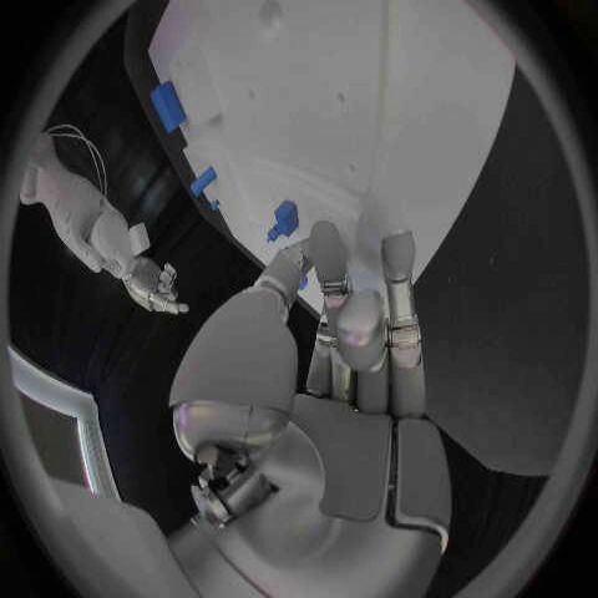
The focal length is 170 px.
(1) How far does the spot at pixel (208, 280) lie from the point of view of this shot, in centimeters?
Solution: It's 87.7 cm away.
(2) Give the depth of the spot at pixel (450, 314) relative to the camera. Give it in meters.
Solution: The spot at pixel (450, 314) sits about 0.108 m away.
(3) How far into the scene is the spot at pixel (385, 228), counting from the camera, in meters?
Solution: Estimated at 0.102 m.
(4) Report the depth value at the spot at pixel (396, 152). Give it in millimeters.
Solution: Around 65 mm.
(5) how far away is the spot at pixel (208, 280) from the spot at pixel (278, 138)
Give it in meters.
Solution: Approximately 0.930 m.
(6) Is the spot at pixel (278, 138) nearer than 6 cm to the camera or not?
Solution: no
